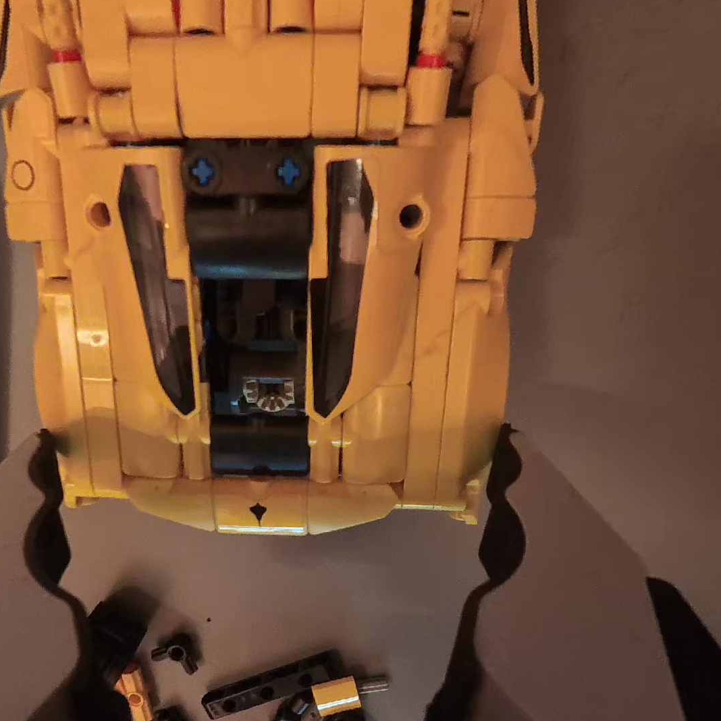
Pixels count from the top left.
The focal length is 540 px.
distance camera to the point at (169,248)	11.2 cm
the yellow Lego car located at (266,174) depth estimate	11.1 cm
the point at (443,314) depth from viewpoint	12.7 cm
